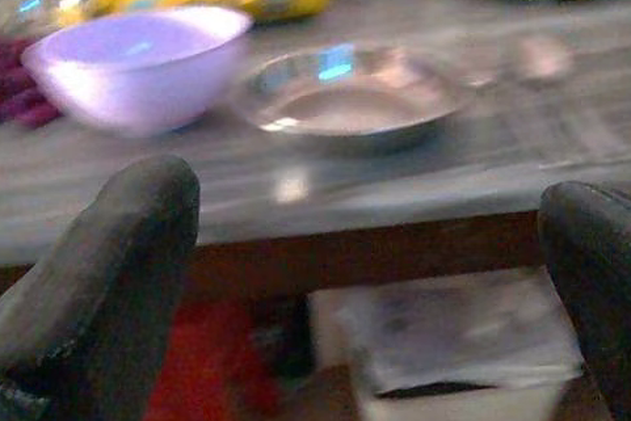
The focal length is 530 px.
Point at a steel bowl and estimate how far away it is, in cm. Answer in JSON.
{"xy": [343, 96], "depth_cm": 40.1}
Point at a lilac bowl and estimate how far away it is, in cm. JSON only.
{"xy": [135, 74], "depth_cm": 32.0}
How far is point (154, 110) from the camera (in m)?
0.34
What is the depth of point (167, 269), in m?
0.09
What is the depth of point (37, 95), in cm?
40.8
